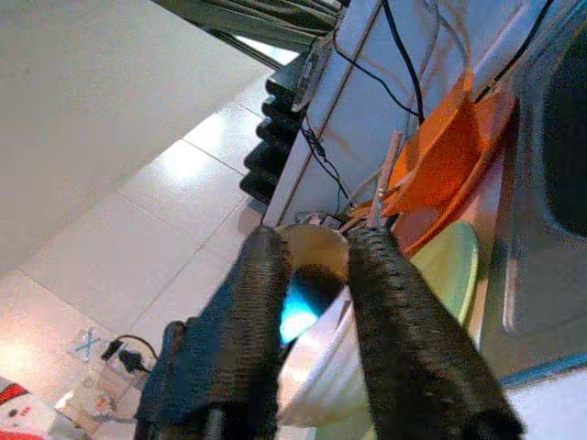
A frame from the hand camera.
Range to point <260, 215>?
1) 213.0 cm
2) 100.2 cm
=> 2)
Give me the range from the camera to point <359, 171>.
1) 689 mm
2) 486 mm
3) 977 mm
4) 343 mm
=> 1)
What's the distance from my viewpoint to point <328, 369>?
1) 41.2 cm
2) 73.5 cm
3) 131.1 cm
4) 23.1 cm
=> 4)
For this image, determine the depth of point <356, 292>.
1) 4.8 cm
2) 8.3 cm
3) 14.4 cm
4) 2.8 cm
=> 2)
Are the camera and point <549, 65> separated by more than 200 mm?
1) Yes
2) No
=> 1)
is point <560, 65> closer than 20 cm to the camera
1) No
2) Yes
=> 1)
